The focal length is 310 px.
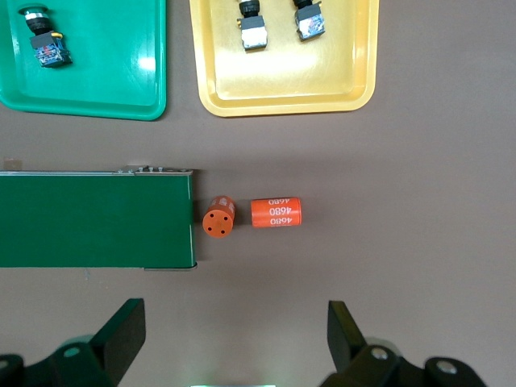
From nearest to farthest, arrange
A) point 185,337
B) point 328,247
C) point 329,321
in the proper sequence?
point 329,321 < point 328,247 < point 185,337

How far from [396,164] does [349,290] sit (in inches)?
9.78

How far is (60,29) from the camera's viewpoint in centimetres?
46.1

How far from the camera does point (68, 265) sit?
488 mm

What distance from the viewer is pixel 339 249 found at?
0.565 metres

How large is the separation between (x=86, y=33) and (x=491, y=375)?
0.991 metres

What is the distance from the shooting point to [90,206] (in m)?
0.465

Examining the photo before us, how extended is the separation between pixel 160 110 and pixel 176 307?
363 mm

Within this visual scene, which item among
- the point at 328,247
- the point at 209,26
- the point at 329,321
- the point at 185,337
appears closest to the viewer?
the point at 329,321

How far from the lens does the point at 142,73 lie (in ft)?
1.570

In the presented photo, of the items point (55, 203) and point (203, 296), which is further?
point (203, 296)

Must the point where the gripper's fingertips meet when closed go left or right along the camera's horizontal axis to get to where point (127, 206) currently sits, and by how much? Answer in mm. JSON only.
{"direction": "left", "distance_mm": 188}

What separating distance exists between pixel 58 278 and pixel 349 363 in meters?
0.625

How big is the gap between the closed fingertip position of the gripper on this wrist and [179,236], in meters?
0.341

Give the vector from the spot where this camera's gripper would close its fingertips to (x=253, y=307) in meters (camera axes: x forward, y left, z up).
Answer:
(0.432, 0.002, -0.154)

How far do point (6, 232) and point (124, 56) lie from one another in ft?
1.062

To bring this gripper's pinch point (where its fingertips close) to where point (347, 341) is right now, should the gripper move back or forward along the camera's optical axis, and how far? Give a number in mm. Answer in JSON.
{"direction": "back", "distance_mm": 47}

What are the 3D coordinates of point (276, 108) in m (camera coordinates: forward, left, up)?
(0.478, -0.025, 0.131)

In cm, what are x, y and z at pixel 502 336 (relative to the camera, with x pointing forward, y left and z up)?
(62.5, -49.0, -28.5)

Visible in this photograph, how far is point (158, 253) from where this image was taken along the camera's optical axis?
0.489 m

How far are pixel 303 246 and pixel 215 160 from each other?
0.717 feet

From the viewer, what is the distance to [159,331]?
23.95 inches

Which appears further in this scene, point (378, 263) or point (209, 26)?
point (378, 263)

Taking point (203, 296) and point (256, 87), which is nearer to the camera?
point (256, 87)

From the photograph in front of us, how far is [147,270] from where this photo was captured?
1.877 ft

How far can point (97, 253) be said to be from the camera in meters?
0.484

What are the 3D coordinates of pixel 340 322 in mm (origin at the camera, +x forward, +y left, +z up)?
(127, -33, -52)
